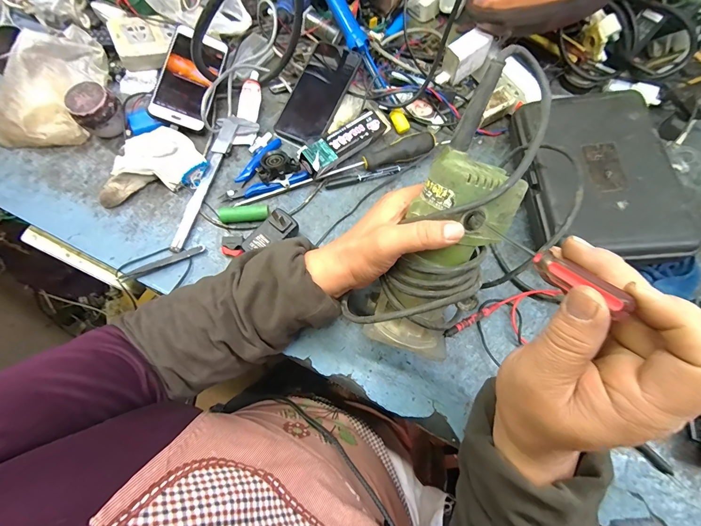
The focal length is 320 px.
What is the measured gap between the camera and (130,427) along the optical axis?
0.235 m

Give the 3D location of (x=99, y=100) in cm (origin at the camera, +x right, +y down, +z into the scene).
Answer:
(-34.1, -22.0, 43.2)

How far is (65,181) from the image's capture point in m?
0.450

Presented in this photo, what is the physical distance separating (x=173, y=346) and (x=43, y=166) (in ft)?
1.256

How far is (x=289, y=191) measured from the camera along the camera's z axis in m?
0.453

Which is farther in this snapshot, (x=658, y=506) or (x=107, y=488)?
(x=658, y=506)

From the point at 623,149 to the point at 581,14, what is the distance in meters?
0.180

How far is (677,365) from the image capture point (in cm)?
14.3

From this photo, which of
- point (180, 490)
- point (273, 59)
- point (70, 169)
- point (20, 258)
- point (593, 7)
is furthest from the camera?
point (20, 258)

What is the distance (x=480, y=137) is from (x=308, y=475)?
0.502 m

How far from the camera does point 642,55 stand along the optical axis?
0.543 meters

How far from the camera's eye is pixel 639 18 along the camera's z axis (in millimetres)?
517

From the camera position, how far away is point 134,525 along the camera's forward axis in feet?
0.603

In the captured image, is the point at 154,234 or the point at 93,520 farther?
the point at 154,234

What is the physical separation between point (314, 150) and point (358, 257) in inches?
8.43

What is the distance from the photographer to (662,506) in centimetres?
33.6

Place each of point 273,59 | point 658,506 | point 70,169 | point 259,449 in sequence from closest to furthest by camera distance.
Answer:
point 259,449 < point 658,506 < point 70,169 < point 273,59

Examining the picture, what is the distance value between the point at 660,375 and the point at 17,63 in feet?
2.418

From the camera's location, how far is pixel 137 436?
230 mm

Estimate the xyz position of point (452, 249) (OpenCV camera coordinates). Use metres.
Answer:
(0.091, -0.012, 0.283)

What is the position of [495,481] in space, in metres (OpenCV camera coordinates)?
(0.104, 0.157, 0.229)

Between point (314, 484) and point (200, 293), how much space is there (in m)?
0.210

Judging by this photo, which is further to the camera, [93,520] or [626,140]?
[626,140]
